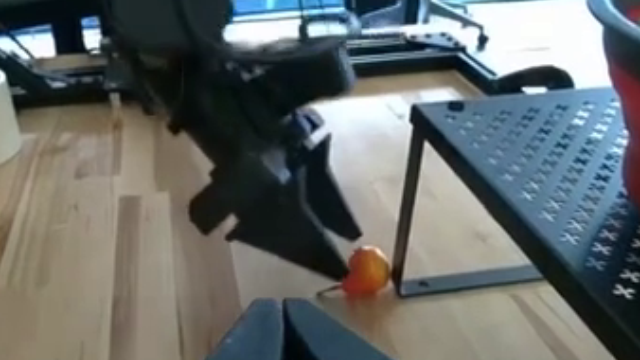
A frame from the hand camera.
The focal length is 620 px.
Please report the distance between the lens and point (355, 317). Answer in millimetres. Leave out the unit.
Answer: 403
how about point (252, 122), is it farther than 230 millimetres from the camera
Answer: yes
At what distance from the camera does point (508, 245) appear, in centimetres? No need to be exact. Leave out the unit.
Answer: 48
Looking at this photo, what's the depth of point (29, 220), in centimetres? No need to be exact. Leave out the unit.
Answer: 48
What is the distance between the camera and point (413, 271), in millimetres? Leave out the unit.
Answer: 447
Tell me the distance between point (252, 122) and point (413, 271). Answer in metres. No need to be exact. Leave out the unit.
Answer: 0.16
